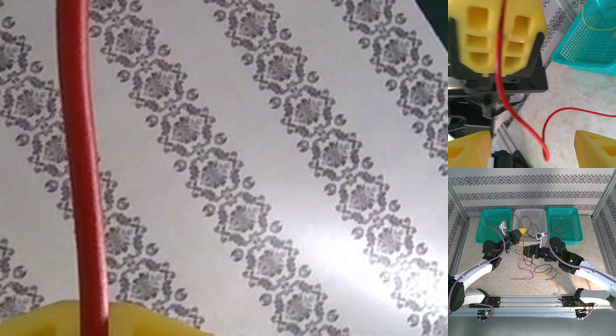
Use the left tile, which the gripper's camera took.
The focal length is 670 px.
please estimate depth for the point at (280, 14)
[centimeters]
79.9 centimeters.
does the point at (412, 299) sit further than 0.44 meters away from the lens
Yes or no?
Yes.
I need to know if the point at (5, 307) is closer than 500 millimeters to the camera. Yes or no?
No.
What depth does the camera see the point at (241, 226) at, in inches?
I'd estimate 30.9 inches.
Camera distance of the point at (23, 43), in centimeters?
It's 70.6 centimeters away.
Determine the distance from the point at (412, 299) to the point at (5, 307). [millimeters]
It comes to 467 millimeters.
